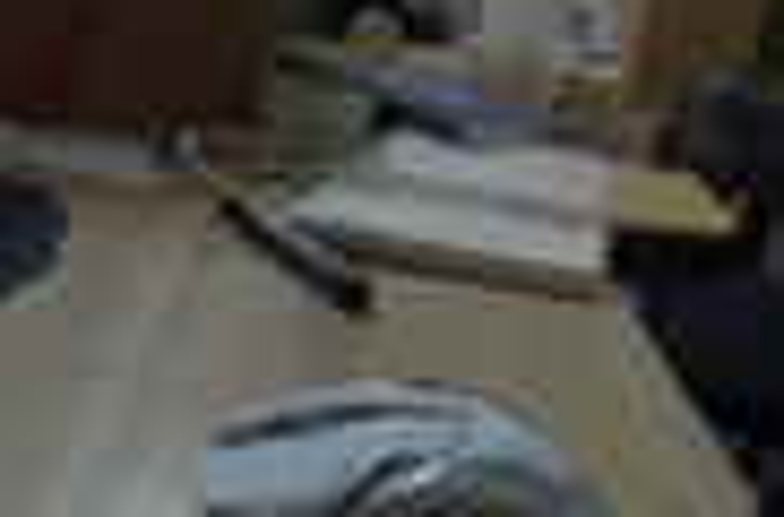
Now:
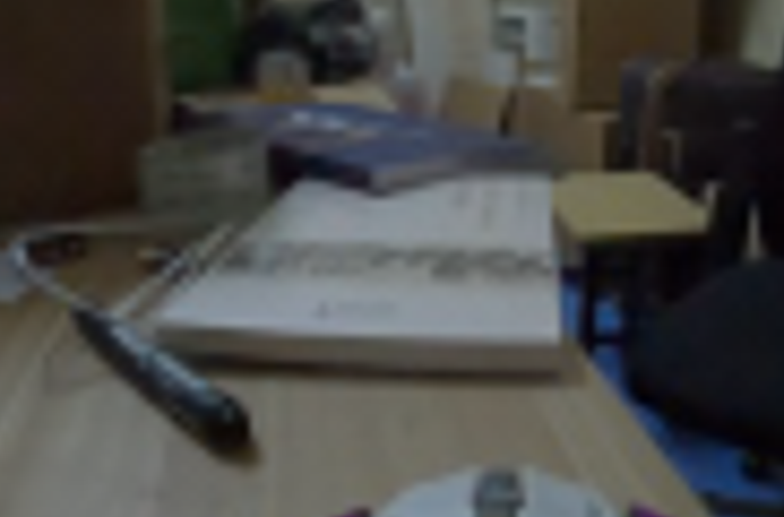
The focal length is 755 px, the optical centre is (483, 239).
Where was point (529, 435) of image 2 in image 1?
[576, 342]
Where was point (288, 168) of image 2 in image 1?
[388, 114]
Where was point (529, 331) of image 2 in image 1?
[583, 263]
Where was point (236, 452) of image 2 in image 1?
[359, 312]
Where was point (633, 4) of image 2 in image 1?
[699, 15]
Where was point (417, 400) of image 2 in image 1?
[492, 298]
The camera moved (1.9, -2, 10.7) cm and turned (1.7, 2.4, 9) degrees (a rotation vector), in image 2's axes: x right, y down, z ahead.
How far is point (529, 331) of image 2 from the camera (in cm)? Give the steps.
Same point in image 1: (583, 263)
Lens distortion: small
Without the rotation = (583, 263) rotated by (-1.7, -2.4, -9) degrees = (555, 272)
Parallax in y = 272 − 331 = -59 px
Pixels from centre = 272 − 239 = 33 px
Depth = (focal length × move down − pixels from centre × move ahead) / parallax = (755 × (-2) − 33 × 10.7) / (-59) = (-1510 − 353.1) / (-59) = -1863.1 / (-59) = 31.6 cm
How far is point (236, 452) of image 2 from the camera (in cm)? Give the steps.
Same point in image 1: (359, 312)
Lens distortion: too large to triangulate
Depth by eye ≈ 25.3 cm
